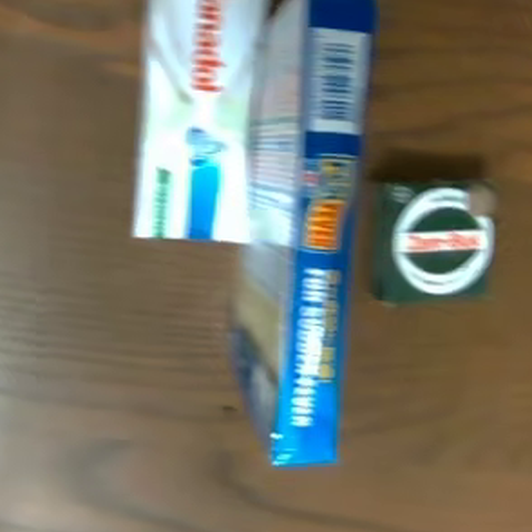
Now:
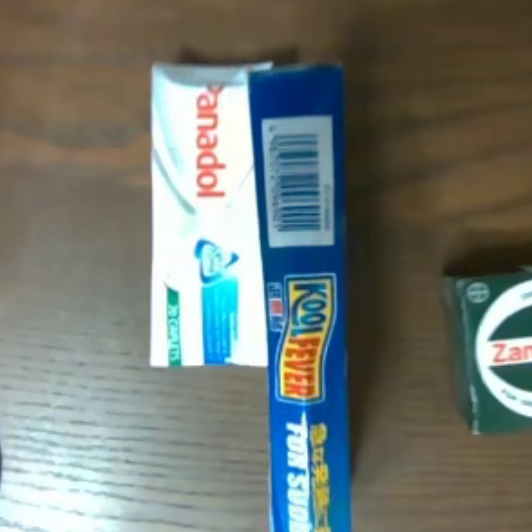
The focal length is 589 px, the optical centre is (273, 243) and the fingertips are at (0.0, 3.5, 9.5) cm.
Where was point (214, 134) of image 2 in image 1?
[216, 34]
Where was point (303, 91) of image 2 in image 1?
[349, 10]
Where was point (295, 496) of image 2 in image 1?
[306, 323]
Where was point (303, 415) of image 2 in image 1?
[323, 262]
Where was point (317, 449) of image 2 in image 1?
[331, 288]
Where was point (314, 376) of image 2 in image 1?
[335, 233]
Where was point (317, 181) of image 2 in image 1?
[351, 83]
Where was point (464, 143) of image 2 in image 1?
[398, 75]
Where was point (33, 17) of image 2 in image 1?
out of view
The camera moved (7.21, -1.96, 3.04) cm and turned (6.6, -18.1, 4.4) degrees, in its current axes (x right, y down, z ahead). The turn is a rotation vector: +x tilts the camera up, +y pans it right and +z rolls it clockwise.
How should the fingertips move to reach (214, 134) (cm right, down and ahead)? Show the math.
Match in image 1: (216, 34)
Lens distortion: small
Corrected for the turn = (216, 34) rotated by (-6.6, 18.1, -4.4) degrees = (390, 103)
Parallax in x = 390 − 214 = 176 px
Pixels from centre = 390 − 273 = 117 px
Depth = (focal length × move right − pixels from centre × move ahead) ÷ parallax = (589 × 7.21 − 117 × 3.04) ÷ 176 = (4246.69 − 355.68) ÷ 176 = 3891.01 ÷ 176 = 22.1 cm
Right of the camera = (x − centre x) × depth ÷ focal length = (214 − 273) × 22.1 ÷ 589 = -2.2 cm
Down from the camera = (y − centre y) × depth ÷ focal length = (134 − 243) × 22.1 ÷ 589 = -4.1 cm
Offset = (right, down, depth) − fingertips = (-2.2, -4.1, 22.1) − (0.0, 3.5, 9.5) = (-2.2, -7.6, 12.6) cm
Between the fingers? no
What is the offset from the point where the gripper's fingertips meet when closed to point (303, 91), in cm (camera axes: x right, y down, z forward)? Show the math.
Match in image 1: (349, 10)
Lens distortion: small
Corrected for the turn = (349, 10) rotated by (-6.6, 18.1, -4.4) degrees = (528, 56)
Parallax in x = 528 − 303 = 225 px
Pixels from centre = 528 − 273 = 255 px
Depth = (focal length × move right − pixels from centre × move ahead) ÷ parallax = (589 × 7.21 − 255 × 3.04) ÷ 225 = (4246.69 − 775.2) ÷ 225 = 3471.49 ÷ 225 = 15.4 cm
Right of the camera = (x − centre x) × depth ÷ focal length = (303 − 273) × 15.4 ÷ 589 = 0.8 cm
Down from the camera = (y − centre y) × depth ÷ focal length = (91 − 243) × 15.4 ÷ 589 = -4.0 cm
Offset = (right, down, depth) − fingertips = (0.8, -4.0, 15.4) − (0.0, 3.5, 9.5) = (0.8, -7.5, 5.9) cm
Between the fingers? no
